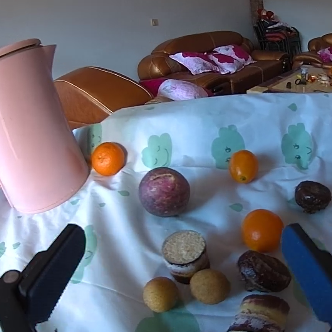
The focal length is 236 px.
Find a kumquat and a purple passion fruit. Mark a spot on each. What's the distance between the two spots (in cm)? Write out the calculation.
Kumquat: pixel (243, 166), depth ≈ 25.4 cm
Purple passion fruit: pixel (164, 192), depth ≈ 21.1 cm
Gap across the image ≈ 8.6 cm
Depth gap = 25.4 − 21.1 = 4.3 cm
Straight-line distance = √(gap across the image² + depth gap²) = √(8.6² + 4.3²) = 9.6 cm
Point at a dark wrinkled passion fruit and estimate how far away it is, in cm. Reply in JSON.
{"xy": [313, 196], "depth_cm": 19.3}
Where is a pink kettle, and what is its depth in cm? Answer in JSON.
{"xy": [24, 130], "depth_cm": 23.9}
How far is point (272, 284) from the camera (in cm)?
13.0
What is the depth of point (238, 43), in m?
3.207
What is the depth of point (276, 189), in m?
0.244
